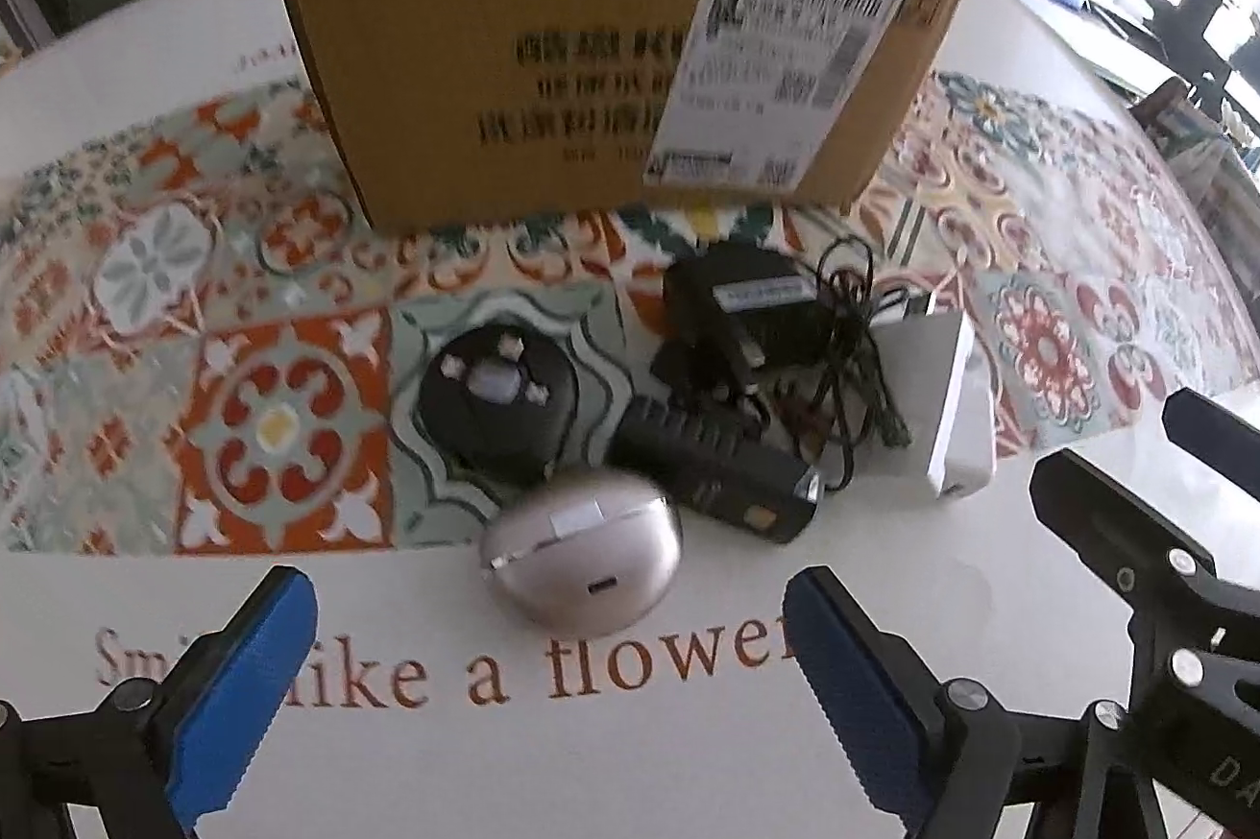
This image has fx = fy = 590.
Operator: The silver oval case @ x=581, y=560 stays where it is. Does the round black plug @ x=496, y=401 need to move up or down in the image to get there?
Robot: Down
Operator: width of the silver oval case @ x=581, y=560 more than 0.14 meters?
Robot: No
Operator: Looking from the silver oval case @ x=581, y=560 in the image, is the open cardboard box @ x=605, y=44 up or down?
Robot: Up
